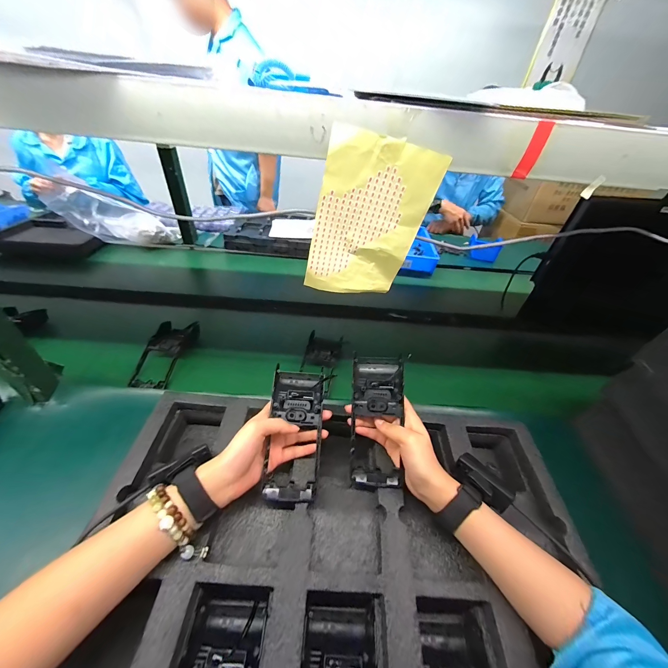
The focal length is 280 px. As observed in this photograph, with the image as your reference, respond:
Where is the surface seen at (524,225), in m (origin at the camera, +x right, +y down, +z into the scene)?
(0.946, -0.539, 1.401)

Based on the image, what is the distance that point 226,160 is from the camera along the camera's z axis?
4.129 ft

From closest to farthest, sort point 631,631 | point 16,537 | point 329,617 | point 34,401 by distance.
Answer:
point 631,631, point 329,617, point 16,537, point 34,401

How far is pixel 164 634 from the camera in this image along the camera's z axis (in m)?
0.268

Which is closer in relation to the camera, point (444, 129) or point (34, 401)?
point (444, 129)

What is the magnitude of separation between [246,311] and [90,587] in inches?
24.96

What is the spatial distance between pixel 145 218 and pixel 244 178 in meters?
0.490

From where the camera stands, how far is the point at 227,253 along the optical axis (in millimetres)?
1027

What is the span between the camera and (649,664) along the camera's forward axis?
0.231 m

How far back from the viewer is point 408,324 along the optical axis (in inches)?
31.26

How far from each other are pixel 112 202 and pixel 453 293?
1.179 m

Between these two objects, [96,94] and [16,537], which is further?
[16,537]

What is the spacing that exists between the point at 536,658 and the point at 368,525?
190 mm

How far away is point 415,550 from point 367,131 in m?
0.477

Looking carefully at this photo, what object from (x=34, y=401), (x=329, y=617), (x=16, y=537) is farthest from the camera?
(x=34, y=401)

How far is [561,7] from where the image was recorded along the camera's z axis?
169.0 cm

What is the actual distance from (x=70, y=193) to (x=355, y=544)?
1.217 metres

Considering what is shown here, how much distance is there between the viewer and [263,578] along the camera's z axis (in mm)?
302

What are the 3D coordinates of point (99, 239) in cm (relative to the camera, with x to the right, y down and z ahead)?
(-80.3, -32.4, 96.5)

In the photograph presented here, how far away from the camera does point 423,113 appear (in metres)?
0.263

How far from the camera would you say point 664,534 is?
43.0 cm

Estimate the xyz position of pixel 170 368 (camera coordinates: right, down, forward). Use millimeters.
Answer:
(-335, 71, 580)

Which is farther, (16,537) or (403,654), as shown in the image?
(16,537)
